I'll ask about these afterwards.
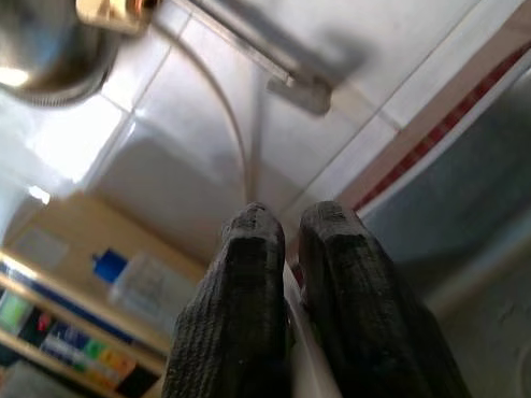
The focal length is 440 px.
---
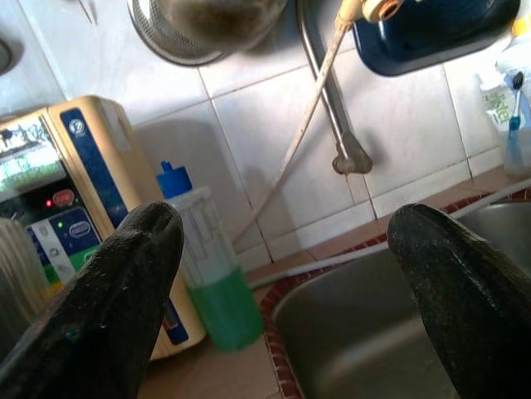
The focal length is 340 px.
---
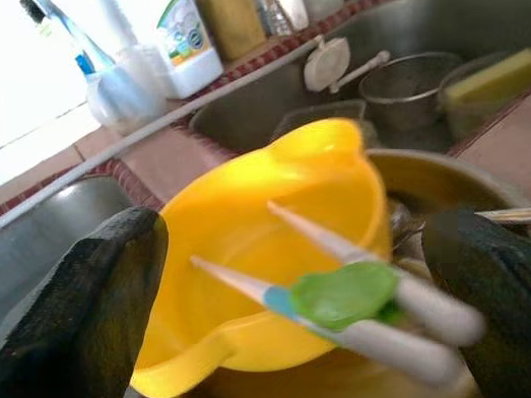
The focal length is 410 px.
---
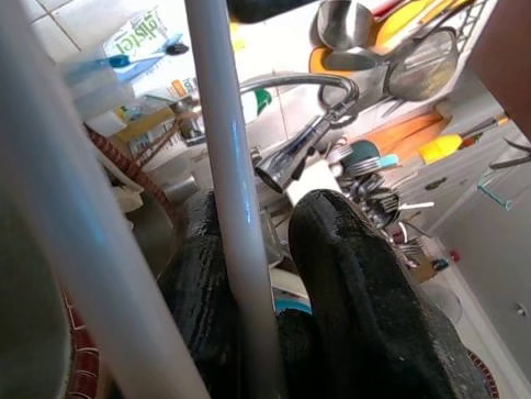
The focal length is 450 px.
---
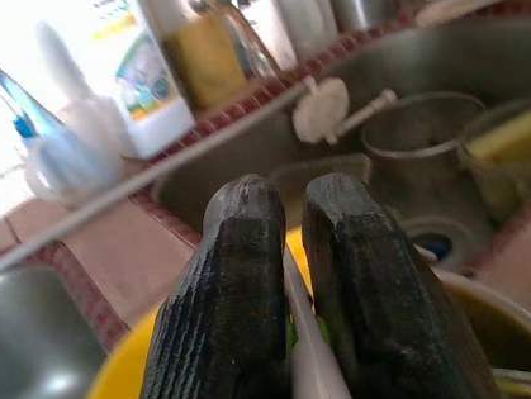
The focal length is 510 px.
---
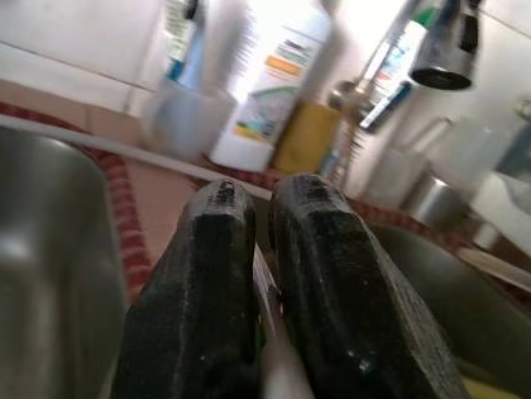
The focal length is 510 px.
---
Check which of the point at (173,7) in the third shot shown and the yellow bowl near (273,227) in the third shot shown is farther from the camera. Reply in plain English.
The point at (173,7) in the third shot shown.
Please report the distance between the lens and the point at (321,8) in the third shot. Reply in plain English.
The point at (321,8) in the third shot sits about 0.58 meters away.
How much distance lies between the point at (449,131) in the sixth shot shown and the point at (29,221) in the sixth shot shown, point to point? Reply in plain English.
approx 0.56 meters
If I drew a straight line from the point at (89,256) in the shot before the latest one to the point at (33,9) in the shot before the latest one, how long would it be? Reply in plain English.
I get 0.26 meters.
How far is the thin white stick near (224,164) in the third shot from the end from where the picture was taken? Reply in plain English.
Approximately 0.07 meters.
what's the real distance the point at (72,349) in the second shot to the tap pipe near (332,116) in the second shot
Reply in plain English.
roughly 0.50 meters
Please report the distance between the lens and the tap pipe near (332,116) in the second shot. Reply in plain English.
About 0.51 meters from the camera.
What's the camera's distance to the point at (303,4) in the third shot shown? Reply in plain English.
About 0.56 meters from the camera.
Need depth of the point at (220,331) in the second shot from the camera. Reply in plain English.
Close to 0.36 meters.
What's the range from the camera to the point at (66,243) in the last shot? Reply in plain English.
0.46 meters from the camera.
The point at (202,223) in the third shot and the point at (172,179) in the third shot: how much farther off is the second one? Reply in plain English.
0.14 meters, approximately.
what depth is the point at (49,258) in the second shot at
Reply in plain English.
About 0.32 meters.
